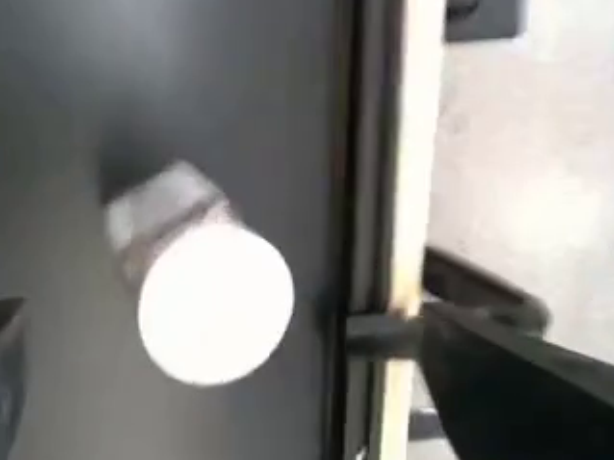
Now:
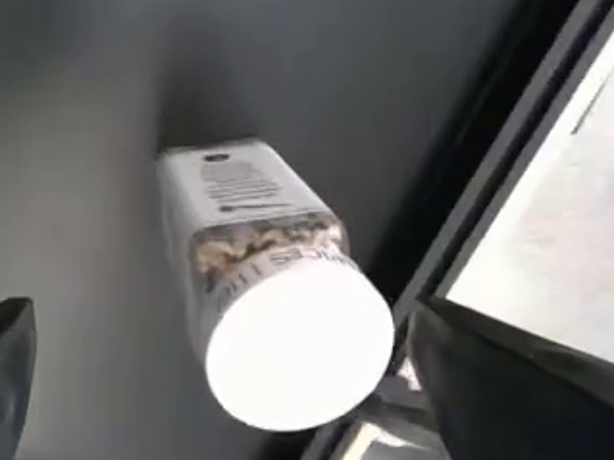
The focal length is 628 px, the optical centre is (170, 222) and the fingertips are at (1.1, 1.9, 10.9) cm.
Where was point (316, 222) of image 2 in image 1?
[207, 203]
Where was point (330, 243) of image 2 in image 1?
[220, 214]
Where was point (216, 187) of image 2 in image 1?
[142, 211]
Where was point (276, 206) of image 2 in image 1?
[179, 205]
